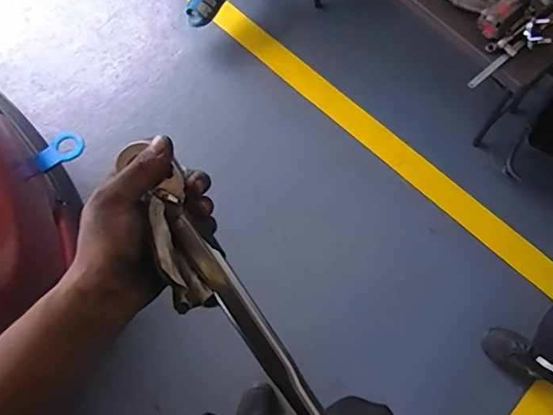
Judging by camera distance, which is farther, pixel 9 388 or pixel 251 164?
pixel 251 164

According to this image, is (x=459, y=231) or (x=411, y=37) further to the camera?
(x=411, y=37)

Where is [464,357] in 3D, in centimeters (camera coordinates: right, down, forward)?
(56.6, 45.2, 131.0)

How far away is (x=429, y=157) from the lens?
65.76 inches

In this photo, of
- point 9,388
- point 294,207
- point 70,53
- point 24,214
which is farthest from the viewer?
point 70,53

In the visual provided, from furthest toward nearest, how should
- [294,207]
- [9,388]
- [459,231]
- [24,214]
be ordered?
[294,207] > [459,231] > [24,214] > [9,388]

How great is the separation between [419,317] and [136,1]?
1.554 metres

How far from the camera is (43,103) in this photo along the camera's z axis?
1.745m

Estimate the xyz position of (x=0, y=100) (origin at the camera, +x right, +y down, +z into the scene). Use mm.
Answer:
(-666, -260, 1248)

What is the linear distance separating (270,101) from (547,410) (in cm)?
131.6

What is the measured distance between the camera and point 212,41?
5.704 ft

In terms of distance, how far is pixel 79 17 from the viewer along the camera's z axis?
1.849 metres

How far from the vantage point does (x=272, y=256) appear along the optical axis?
1598 millimetres

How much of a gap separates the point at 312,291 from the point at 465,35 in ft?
3.028

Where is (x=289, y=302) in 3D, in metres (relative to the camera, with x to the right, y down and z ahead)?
(0.052, 0.327, 1.581)

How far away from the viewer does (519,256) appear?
1355mm

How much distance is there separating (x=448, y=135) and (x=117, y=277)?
4.866ft

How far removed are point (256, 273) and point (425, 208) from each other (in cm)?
61.8

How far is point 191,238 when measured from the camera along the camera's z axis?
39.4cm

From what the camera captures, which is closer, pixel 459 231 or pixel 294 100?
pixel 459 231

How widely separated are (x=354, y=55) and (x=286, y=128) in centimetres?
41.8

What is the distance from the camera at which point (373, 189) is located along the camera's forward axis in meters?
1.559

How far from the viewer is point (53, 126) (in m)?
1.724
